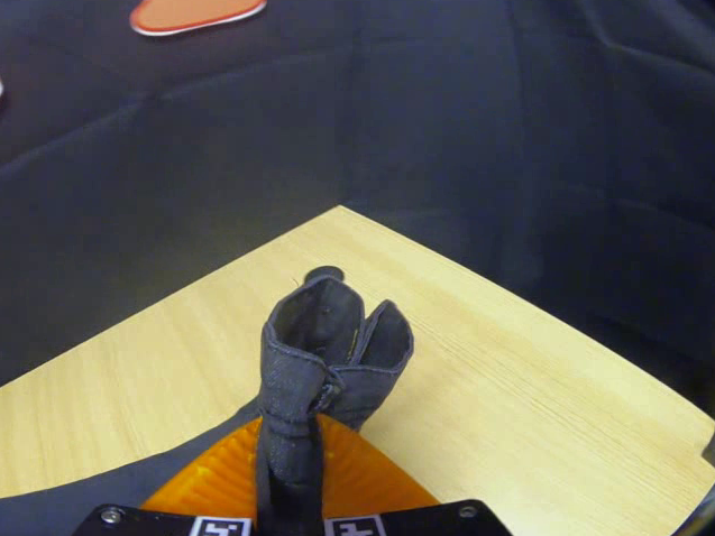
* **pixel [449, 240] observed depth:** 72.7 centimeters
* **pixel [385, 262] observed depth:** 49.8 centimeters
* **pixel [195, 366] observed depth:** 37.7 centimeters
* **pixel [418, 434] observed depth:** 28.9 centimeters
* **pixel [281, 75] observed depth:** 40.3 centimeters
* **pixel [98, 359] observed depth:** 39.2 centimeters
